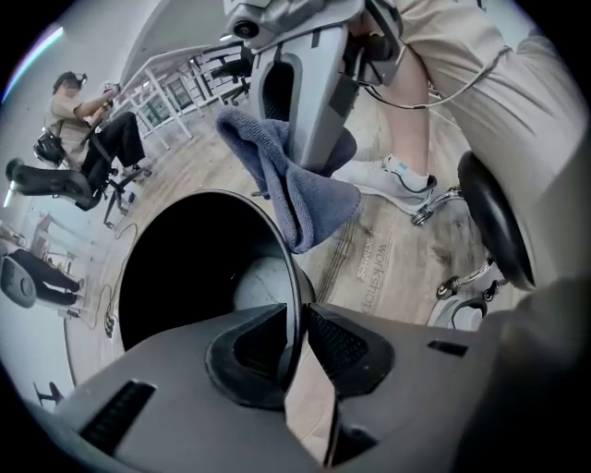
The surface at (341, 235) — depth?
[A] 2468 mm
[B] 1294 mm
[C] 678 mm
[D] 356 mm
Answer:
[D] 356 mm
Work out whether the surface at (382, 195) or the surface at (407, 154) is the more distant one.
[A] the surface at (382, 195)
[B] the surface at (407, 154)
Answer:
[A] the surface at (382, 195)
which of the surface at (318, 149) and the surface at (393, 291) does the camera see from farther away
[A] the surface at (393, 291)
[B] the surface at (318, 149)
Answer:
[A] the surface at (393, 291)
